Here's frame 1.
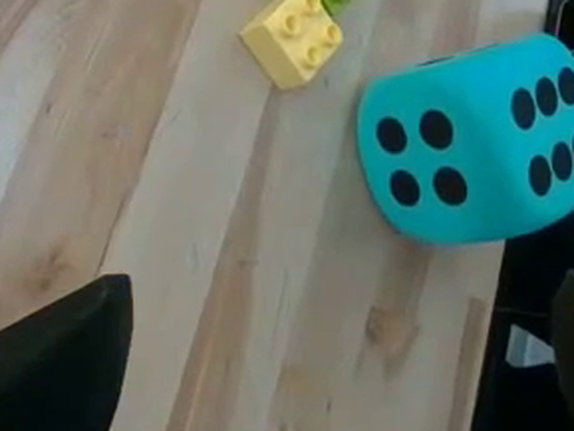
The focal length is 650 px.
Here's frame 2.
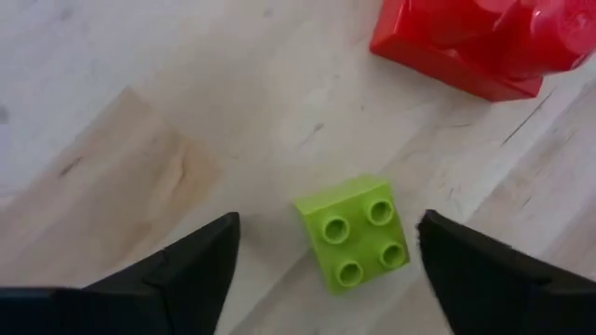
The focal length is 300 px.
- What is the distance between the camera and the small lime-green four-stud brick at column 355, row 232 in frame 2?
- The z-distance from the camera to the small lime-green four-stud brick at column 355, row 232 in frame 2 is 100 millimeters.
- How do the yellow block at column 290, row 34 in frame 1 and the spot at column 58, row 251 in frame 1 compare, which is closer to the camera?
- Looking at the yellow block at column 290, row 34 in frame 1 and the spot at column 58, row 251 in frame 1, what sits nearer the lens is the spot at column 58, row 251 in frame 1.
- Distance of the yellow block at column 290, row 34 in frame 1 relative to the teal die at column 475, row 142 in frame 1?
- The actual distance between the teal die at column 475, row 142 in frame 1 and the yellow block at column 290, row 34 in frame 1 is close to 87 millimeters.
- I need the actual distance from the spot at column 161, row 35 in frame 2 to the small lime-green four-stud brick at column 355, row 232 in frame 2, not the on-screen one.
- The small lime-green four-stud brick at column 355, row 232 in frame 2 lies at a distance from the spot at column 161, row 35 in frame 2 of about 92 millimeters.
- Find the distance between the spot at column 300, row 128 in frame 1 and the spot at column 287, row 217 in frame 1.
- The straight-line distance between the spot at column 300, row 128 in frame 1 and the spot at column 287, row 217 in frame 1 is 41 millimeters.
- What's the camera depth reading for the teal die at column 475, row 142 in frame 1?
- The picture puts the teal die at column 475, row 142 in frame 1 at a depth of 258 millimeters.
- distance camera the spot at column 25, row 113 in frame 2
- The z-distance from the camera to the spot at column 25, row 113 in frame 2 is 94 millimeters.
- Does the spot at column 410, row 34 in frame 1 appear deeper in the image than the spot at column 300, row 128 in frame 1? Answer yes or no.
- Yes
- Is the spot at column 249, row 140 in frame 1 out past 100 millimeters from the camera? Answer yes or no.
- Yes
